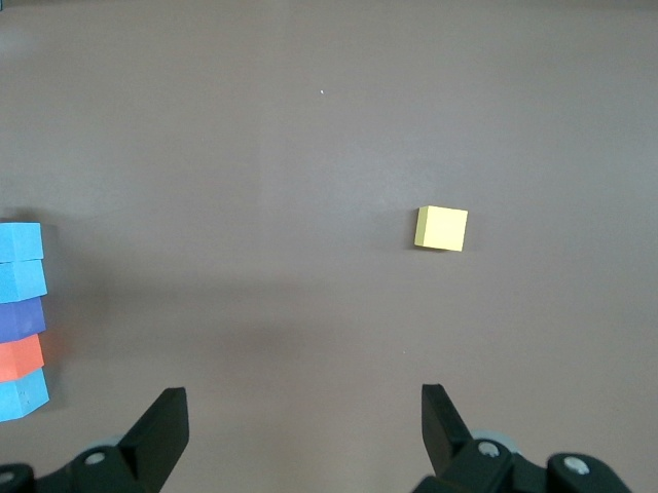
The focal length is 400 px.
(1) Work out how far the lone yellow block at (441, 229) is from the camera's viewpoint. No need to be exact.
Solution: Somewhere near 596mm.
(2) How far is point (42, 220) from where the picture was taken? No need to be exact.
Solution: Point (42, 220) sits about 646mm away.
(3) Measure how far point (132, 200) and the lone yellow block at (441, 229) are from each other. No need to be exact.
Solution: Somewhere around 495mm.
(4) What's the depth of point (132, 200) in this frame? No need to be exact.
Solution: Maybe 645mm.
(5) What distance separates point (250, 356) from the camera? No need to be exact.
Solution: Estimated at 667mm.
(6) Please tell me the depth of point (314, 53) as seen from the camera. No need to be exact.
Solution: The camera is 632mm from point (314, 53).
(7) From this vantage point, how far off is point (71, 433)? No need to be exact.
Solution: The camera is 672mm from point (71, 433).
